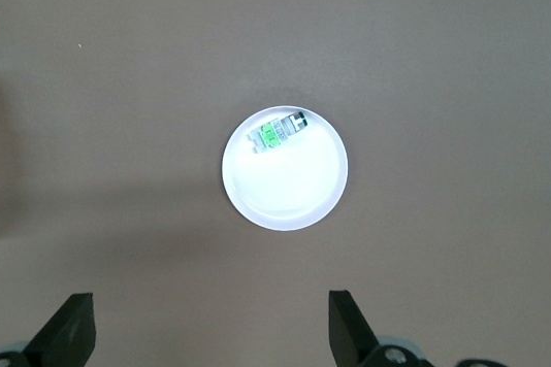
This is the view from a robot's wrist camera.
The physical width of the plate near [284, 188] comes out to 18.4 cm.
